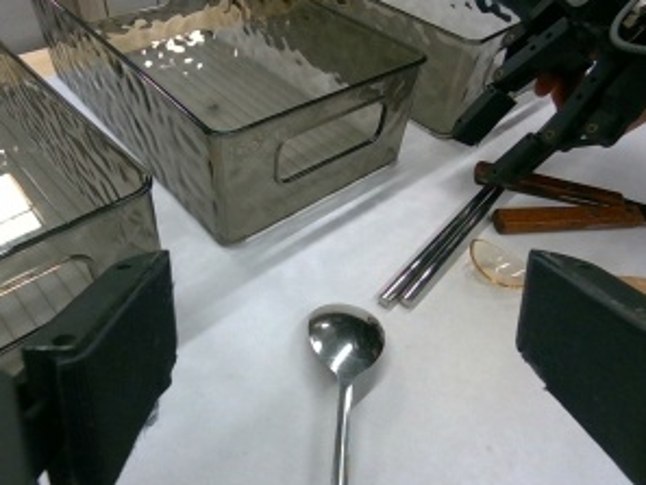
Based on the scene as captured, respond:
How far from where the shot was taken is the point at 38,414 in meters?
0.061

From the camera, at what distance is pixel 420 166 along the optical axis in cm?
33.7

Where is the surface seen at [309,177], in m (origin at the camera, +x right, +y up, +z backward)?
(-0.008, 0.038, -0.273)

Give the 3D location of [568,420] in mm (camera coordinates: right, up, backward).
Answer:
(110, -80, -213)

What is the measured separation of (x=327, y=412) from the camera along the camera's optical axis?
20.5 cm

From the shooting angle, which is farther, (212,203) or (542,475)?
(212,203)

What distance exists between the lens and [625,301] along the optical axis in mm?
75

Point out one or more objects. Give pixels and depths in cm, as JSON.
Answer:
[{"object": "metal spoon", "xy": [344, 346], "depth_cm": 22.0}]

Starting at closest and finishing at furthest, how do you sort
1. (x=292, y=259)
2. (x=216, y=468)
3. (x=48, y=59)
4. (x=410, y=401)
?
(x=216, y=468), (x=410, y=401), (x=292, y=259), (x=48, y=59)

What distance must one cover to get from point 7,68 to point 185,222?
134 millimetres

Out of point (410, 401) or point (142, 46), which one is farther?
point (142, 46)

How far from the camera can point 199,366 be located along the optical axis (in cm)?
21.4

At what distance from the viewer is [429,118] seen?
1.188 ft

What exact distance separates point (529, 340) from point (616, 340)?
21 millimetres

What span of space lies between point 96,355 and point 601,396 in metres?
0.077

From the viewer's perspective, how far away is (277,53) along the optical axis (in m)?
0.392

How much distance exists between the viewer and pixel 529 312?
0.304 ft

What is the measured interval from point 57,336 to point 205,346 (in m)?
0.162
